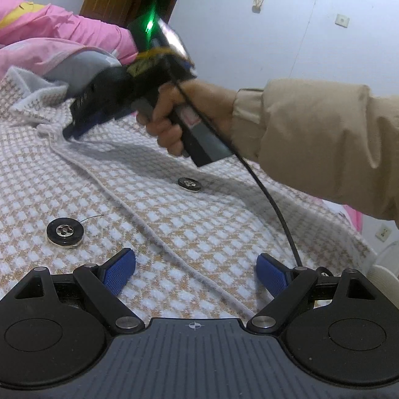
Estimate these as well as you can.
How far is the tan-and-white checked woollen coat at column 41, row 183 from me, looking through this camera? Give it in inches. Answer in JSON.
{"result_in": 6.6}
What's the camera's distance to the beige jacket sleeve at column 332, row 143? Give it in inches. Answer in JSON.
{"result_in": 6.7}
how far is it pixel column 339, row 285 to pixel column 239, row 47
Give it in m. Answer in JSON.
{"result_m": 1.689}
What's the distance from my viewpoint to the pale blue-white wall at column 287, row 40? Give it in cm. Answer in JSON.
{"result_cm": 113.7}
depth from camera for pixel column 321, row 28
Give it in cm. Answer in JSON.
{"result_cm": 97.8}
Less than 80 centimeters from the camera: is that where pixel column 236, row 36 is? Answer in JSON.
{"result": false}
